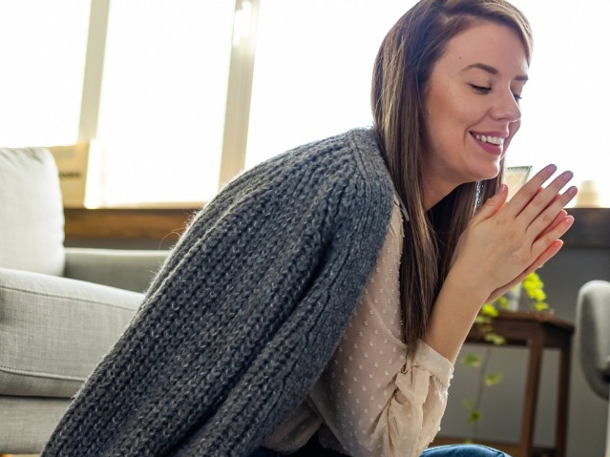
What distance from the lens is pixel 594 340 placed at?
8.19 feet

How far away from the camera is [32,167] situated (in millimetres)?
2737

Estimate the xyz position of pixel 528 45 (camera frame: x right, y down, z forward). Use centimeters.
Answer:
(27, -22, 128)

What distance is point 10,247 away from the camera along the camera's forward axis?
8.15ft

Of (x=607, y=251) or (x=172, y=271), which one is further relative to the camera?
(x=607, y=251)

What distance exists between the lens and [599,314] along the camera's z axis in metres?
2.54

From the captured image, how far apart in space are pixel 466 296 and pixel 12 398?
3.23 feet

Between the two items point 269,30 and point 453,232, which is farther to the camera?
point 269,30

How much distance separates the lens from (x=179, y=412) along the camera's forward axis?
3.24 ft

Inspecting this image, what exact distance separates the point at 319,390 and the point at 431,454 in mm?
272

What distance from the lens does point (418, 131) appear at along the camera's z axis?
1212 millimetres

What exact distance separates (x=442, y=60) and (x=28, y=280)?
0.92 meters

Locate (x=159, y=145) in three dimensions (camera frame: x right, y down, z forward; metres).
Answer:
(-0.54, -0.31, 3.84)

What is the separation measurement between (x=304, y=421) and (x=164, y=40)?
115 inches

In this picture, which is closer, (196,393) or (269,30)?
(196,393)

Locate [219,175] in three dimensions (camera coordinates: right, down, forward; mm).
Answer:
(-305, -190, 3682)

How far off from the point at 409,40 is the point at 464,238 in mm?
257

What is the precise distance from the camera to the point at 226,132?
3684 millimetres

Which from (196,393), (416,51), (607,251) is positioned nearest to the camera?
(196,393)

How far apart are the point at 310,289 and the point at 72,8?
3.31 metres

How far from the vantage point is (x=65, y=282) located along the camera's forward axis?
6.26 ft

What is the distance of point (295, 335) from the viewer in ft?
3.23

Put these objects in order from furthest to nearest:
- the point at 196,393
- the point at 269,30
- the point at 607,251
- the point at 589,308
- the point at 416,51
the point at 269,30 → the point at 607,251 → the point at 589,308 → the point at 416,51 → the point at 196,393
